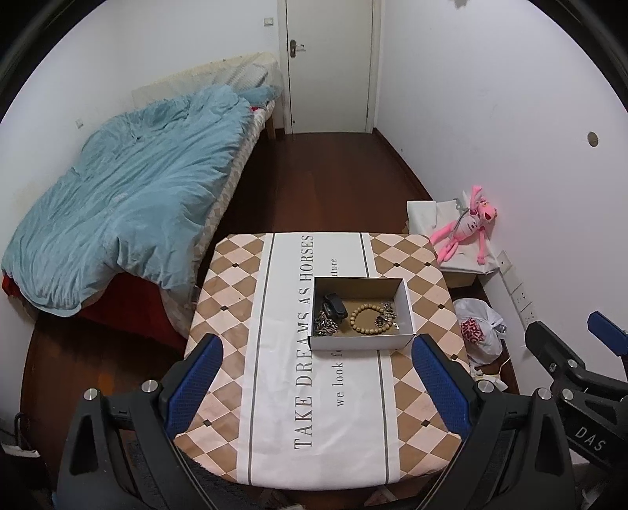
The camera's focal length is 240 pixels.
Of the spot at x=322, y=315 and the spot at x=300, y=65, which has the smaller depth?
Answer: The spot at x=322, y=315
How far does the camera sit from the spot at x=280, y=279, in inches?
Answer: 20.6 inches
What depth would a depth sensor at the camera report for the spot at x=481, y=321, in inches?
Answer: 28.4 inches
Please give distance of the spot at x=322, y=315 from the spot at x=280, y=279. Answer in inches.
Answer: 5.0 inches
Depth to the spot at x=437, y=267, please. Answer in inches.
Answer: 21.4 inches
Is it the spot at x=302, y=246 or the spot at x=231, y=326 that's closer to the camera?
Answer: The spot at x=231, y=326
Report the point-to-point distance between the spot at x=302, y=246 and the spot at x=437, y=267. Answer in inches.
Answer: 13.4 inches
